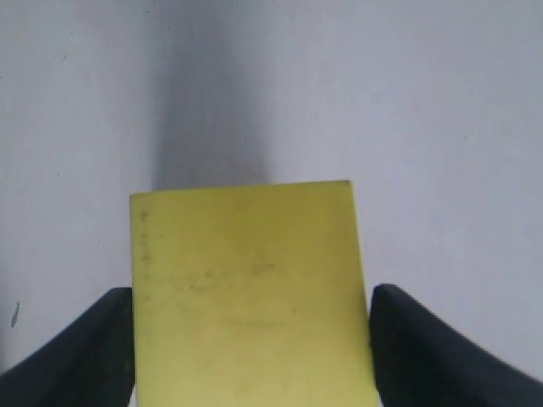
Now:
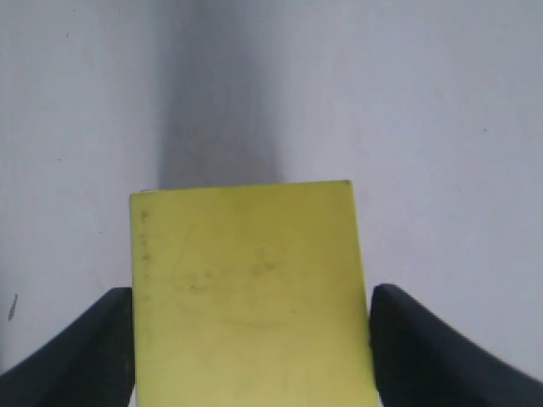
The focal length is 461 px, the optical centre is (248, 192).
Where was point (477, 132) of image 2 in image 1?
[458, 133]
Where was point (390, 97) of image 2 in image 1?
[373, 103]
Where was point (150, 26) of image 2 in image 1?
[142, 43]
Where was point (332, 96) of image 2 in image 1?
[317, 103]
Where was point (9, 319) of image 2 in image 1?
[12, 326]
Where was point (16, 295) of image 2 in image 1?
[18, 303]
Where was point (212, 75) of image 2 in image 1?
[202, 87]
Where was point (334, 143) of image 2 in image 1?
[321, 148]
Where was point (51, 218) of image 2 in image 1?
[50, 228]
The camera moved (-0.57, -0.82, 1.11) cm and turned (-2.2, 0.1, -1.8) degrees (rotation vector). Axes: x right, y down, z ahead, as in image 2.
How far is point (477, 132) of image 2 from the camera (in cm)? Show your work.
Match in image 1: (458, 133)
Lens distortion: small
With the camera's turn undone = (458, 133) rotated by (2.2, -0.1, 1.8) degrees = (460, 122)
Shift in x = 460 - 477 = -17 px
Pixels from centre = 460 - 248 = 212 px
Depth = (focal length * move right - pixels from centre * move ahead) / shift = (461 * (-0.57) - 212 * 1.11) / (-17) = (-262.77 - 235.32) / (-17) = -498.09 / (-17) = 29.3 cm
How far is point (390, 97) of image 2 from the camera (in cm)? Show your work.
Match in image 1: (373, 103)
Lens distortion: small
With the camera's turn undone = (373, 103) rotated by (2.2, -0.1, 1.8) degrees = (376, 89)
Shift in x = 376 - 390 = -14 px
Pixels from centre = 376 - 248 = 128 px
Depth = (focal length * move right - pixels from centre * move ahead) / shift = (461 * (-0.57) - 128 * 1.11) / (-14) = (-262.77 - 142.08) / (-14) = -404.85 / (-14) = 28.9 cm
